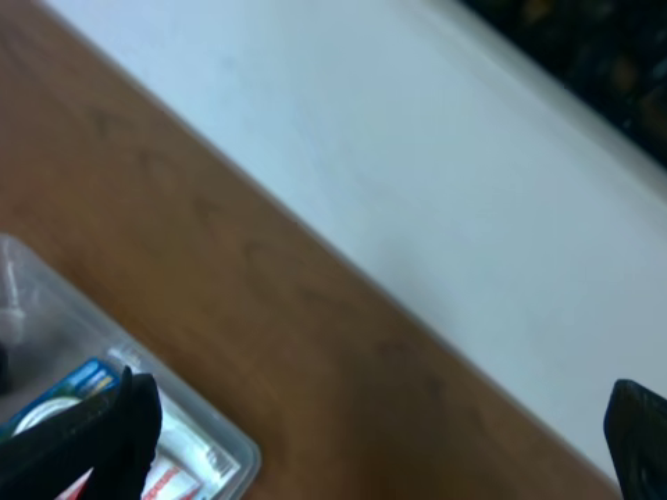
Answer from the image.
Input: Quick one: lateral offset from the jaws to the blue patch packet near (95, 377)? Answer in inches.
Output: 11.0 left
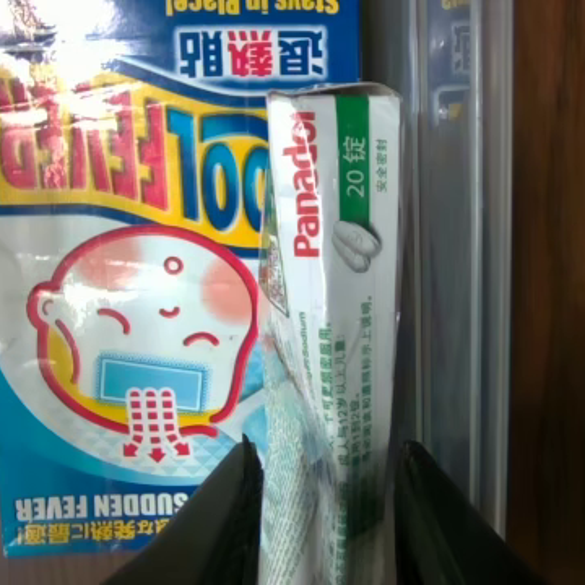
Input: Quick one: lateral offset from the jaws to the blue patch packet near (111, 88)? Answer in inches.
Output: 2.1 left
